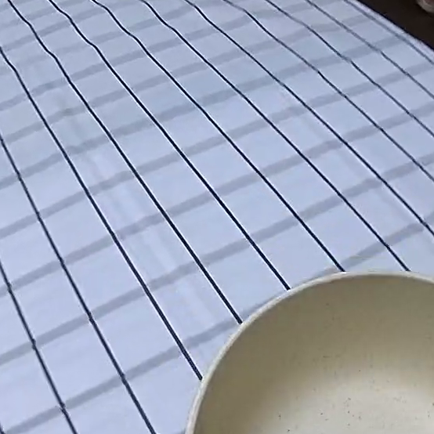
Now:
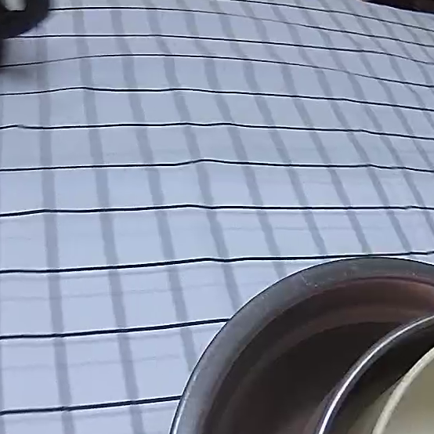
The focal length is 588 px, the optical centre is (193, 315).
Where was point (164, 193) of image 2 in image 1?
out of view
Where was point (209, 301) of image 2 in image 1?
out of view
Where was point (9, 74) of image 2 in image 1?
out of view
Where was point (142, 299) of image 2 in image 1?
out of view
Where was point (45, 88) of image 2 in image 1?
out of view
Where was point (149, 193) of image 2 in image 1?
out of view
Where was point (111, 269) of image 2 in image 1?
out of view
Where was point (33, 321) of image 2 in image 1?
out of view
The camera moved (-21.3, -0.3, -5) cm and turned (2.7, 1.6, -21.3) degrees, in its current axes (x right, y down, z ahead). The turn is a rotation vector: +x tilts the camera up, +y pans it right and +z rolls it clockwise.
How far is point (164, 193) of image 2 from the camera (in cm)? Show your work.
Match in image 1: out of view, so can't triangulate
Depth by eye ~ 41.9 cm
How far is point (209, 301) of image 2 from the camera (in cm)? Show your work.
Match in image 1: out of view, so can't triangulate
Depth by eye ~ 37.6 cm
